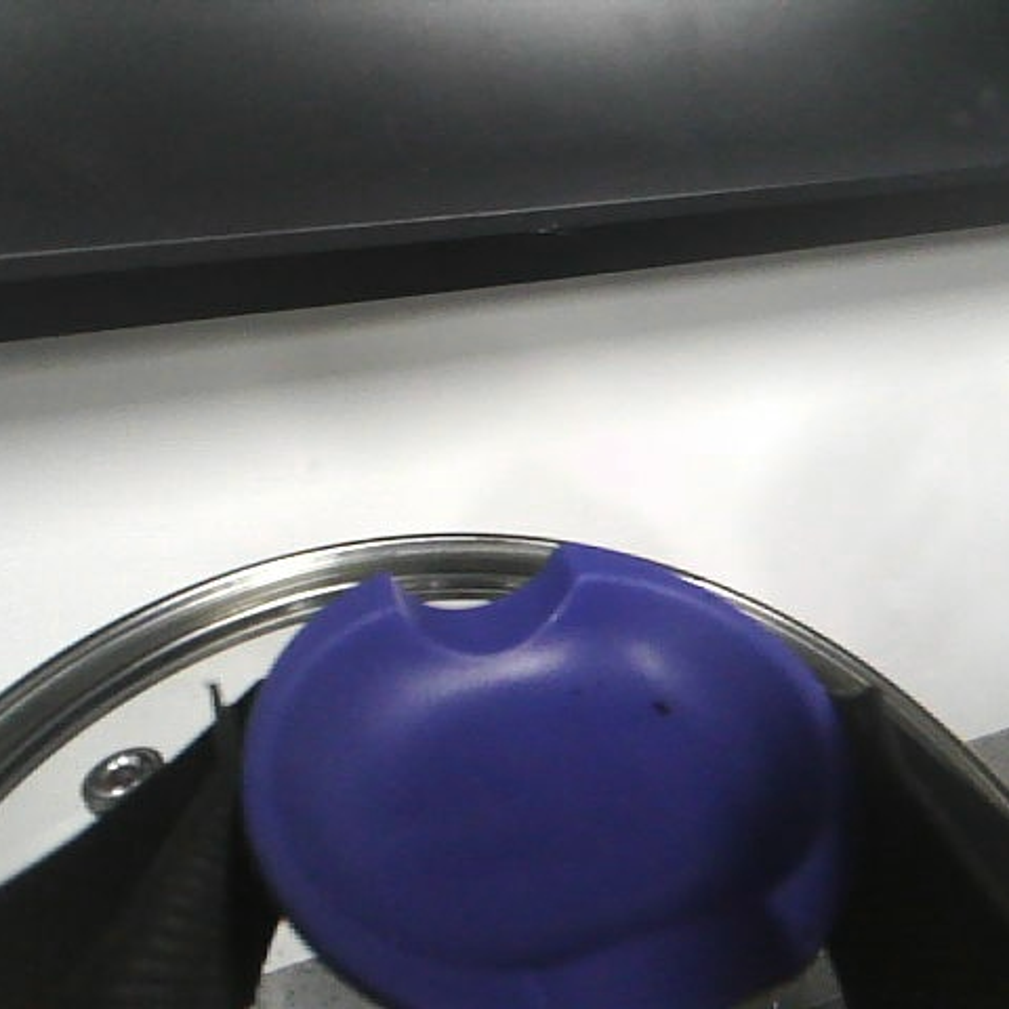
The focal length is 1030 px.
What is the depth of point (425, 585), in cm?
18.9
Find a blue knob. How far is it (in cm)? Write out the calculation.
Location: (560, 793)
Opposite edges: (244, 776), (846, 776)
Size in the image = 846 − 244 = 602 px
True size ≈ 5.5 cm
Distance from the camera = focal length × true size / size in the image = 1030 × 5.5 / 602 = 9.4 cm
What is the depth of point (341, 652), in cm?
9.8
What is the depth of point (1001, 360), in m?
0.460
